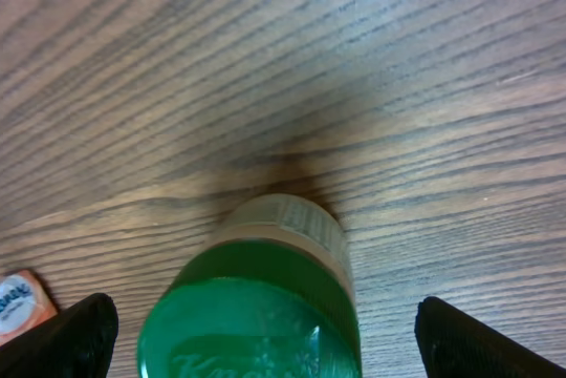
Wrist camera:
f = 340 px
- Horizontal direction for moving the bottle at 252,319 to the packet at 6,308? (left/right)
- left
- With respect to the camera, is the packet at 6,308 moved farther or closer when it's brought to the bottle at 252,319?
- closer
